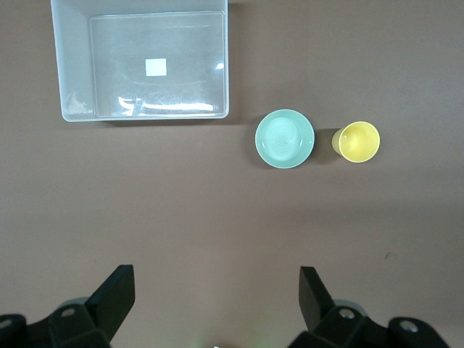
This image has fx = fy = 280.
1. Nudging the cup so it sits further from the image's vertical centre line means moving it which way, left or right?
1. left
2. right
2
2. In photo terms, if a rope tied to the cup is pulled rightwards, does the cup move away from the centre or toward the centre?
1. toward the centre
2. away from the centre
2
